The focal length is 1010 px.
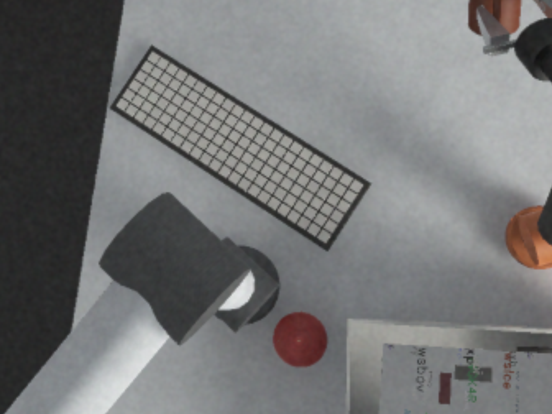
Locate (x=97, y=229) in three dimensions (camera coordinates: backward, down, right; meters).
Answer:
(-1.677, 0.037, -0.298)

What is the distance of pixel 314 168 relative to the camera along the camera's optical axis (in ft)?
5.399

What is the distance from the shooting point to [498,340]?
5.317ft

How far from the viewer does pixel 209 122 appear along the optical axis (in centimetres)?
166.6

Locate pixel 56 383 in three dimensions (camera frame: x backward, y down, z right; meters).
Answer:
(-0.923, 0.160, -0.200)

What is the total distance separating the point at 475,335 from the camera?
5.326 feet

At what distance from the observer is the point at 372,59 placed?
1671 mm

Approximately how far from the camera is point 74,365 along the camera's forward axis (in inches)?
36.10

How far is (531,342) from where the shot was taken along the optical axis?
1.618 meters

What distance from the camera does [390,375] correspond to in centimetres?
149.0

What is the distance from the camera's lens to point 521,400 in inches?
55.23
